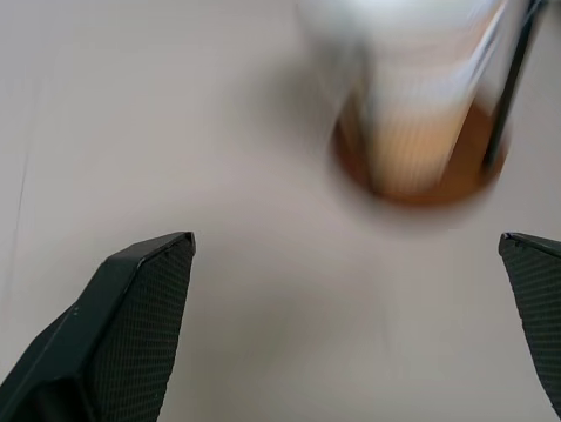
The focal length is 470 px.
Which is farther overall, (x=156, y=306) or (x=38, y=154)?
(x=38, y=154)

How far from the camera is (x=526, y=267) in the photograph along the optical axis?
0.092 meters

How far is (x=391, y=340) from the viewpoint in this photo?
22.2cm

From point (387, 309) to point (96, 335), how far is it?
0.635 ft

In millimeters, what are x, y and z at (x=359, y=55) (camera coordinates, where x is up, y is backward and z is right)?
(66, -197, 34)

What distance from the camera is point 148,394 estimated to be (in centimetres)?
7.7

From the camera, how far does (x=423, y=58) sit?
18.8 centimetres

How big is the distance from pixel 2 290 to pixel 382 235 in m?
0.248

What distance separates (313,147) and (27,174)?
217mm

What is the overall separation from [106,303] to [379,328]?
0.184m

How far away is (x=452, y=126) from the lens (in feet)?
0.751

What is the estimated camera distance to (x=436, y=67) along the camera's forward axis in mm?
192

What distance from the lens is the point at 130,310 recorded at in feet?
0.230

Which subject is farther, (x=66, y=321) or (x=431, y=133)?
(x=431, y=133)

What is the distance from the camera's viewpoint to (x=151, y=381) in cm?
7.8

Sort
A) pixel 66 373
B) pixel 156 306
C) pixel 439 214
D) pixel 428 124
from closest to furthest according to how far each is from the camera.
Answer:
1. pixel 66 373
2. pixel 156 306
3. pixel 428 124
4. pixel 439 214

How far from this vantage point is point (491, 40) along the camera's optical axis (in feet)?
0.630

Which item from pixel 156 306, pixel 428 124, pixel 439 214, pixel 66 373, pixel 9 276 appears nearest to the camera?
pixel 66 373

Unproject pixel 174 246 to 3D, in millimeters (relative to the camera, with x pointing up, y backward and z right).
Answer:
(-7, -92, -21)

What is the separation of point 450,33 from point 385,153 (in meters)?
0.078

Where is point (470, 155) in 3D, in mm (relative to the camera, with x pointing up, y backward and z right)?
(32, -266, 111)

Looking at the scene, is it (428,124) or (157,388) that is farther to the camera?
(428,124)

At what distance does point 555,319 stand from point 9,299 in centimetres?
31.9
